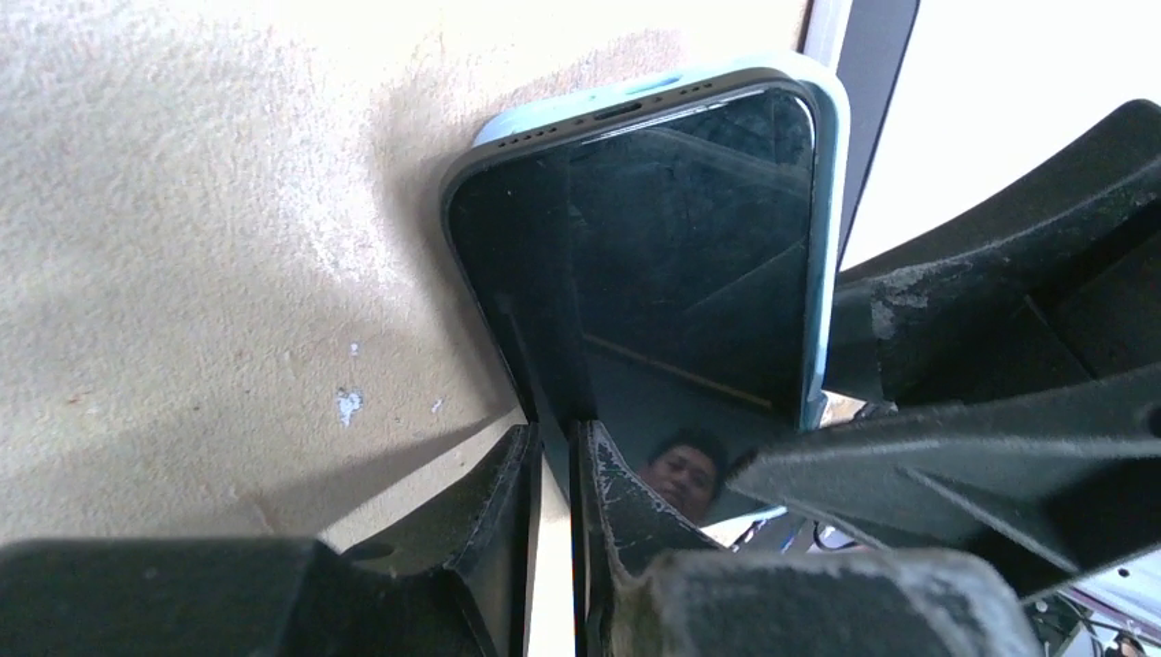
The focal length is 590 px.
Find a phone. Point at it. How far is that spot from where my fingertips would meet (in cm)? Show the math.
Where the fingertips would meet: pixel (558, 434), depth ~ 14.8 cm
Phone: pixel (638, 212), depth ~ 11.9 cm
Forward = object depth - fingertip depth = 11.9 - 14.8 = -2.9 cm
Right of the fingertips ~ 1.8 cm
Down from the fingertips ~ -4.9 cm
Total distance = sqrt(forward**2 + right**2 + down**2) = sqrt((-2.9)**2 + 1.8**2 + (-4.9)**2) = 6.0 cm
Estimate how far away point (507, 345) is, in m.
0.134
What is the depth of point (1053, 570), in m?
0.132
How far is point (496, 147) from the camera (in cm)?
11.0
